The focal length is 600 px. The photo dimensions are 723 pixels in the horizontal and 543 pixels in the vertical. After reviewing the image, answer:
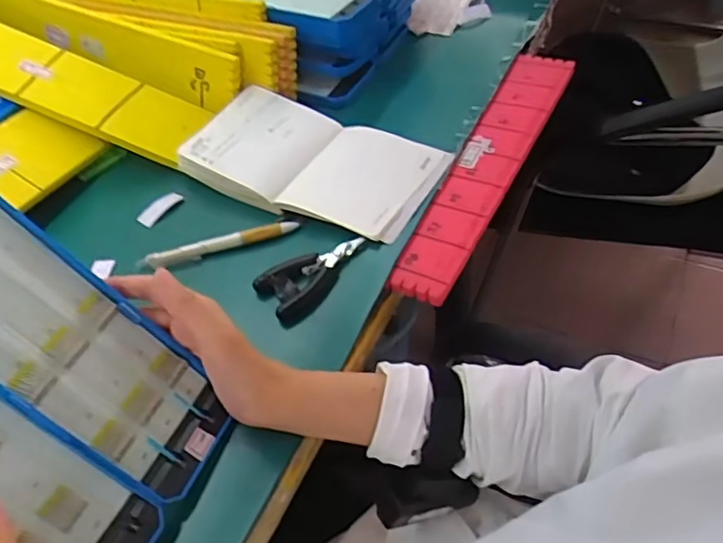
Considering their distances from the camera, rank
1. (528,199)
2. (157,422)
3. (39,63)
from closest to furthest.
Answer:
1. (157,422)
2. (39,63)
3. (528,199)

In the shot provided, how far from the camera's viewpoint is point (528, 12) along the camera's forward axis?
2.476 ft

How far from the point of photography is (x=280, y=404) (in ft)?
1.284

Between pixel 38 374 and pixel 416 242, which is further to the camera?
pixel 416 242

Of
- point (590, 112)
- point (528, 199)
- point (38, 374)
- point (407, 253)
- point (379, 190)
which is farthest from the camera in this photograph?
point (590, 112)

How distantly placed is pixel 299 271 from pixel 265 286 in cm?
3.1

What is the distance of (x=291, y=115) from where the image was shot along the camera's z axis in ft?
2.074

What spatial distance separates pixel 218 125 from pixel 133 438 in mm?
346

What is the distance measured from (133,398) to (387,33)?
534 millimetres

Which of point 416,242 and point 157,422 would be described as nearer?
point 157,422

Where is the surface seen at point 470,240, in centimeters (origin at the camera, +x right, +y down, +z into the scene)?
(9.2, -2.6, 51.0)

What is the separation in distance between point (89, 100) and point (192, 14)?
0.155 meters

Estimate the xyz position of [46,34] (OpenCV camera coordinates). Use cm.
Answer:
(-37.6, -28.3, 72.1)

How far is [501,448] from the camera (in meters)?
0.398

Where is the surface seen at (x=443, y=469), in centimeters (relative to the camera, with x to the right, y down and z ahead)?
(5.6, 13.5, 41.3)

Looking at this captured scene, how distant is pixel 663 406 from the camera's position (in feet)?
1.077

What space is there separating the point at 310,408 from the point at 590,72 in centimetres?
98.0

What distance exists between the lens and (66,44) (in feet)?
2.380

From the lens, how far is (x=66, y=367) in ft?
1.218

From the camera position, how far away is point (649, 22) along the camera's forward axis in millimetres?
2186

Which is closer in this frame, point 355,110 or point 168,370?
point 168,370

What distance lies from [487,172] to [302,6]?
0.350m

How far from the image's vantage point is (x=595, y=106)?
112.1cm
